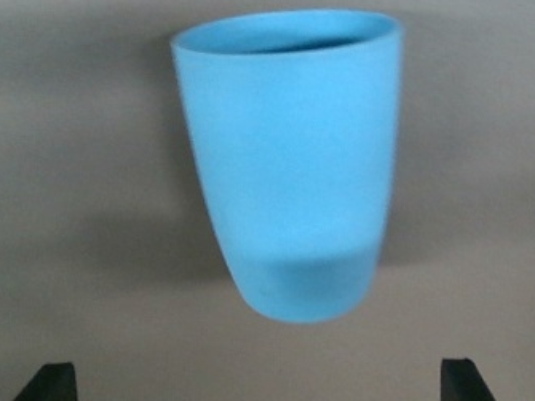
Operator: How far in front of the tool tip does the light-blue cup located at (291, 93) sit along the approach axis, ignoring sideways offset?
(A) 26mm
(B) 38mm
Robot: B
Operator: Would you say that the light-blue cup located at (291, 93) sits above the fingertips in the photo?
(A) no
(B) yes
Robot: B
